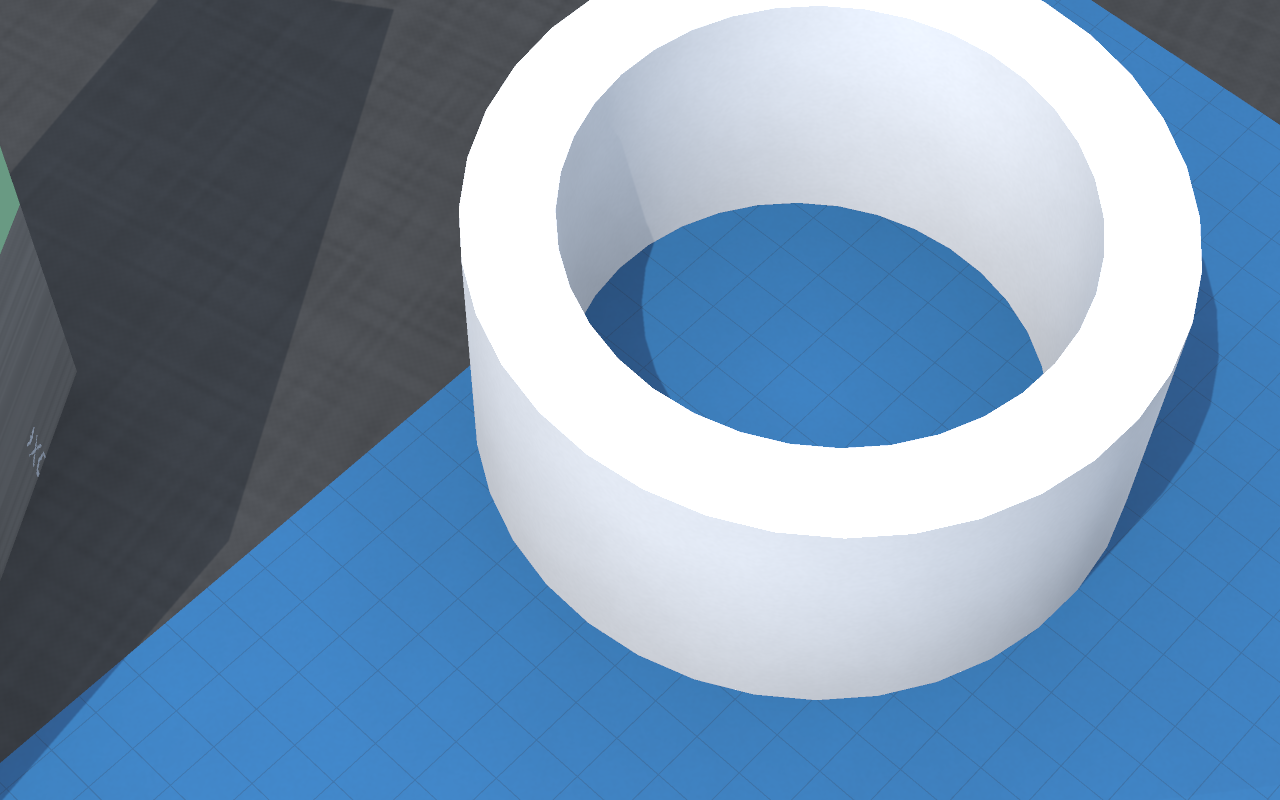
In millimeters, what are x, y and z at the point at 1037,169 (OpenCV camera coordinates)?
(59, -34, 354)

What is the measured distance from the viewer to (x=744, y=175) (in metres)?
0.384

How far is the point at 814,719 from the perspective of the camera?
0.343 m

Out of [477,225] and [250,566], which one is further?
[250,566]

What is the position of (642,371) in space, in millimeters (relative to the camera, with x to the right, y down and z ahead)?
(0, -4, 375)

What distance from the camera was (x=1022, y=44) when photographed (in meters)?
0.348

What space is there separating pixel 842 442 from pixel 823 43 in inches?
2.39

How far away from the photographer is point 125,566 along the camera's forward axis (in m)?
0.356

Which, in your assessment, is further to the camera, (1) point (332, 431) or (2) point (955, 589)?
(1) point (332, 431)

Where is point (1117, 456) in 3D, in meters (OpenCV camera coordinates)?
(0.064, 0.008, 0.319)

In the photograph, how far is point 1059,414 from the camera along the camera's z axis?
12.38 inches

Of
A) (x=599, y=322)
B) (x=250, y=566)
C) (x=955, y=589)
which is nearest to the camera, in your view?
(x=955, y=589)

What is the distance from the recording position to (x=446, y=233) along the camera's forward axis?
15.31 inches

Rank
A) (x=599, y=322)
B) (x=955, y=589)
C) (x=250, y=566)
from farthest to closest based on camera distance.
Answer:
(x=599, y=322) > (x=250, y=566) > (x=955, y=589)

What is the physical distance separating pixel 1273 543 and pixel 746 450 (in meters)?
0.096

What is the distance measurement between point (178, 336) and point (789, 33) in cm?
10.7

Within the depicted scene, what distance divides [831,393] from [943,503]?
6.8 centimetres

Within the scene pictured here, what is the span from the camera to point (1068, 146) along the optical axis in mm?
342

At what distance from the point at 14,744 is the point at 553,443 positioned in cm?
9.2

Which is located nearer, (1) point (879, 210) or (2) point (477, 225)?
(2) point (477, 225)

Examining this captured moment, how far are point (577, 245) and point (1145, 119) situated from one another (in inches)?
3.37

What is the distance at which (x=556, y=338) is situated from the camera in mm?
320

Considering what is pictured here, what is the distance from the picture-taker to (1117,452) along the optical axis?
0.317 m
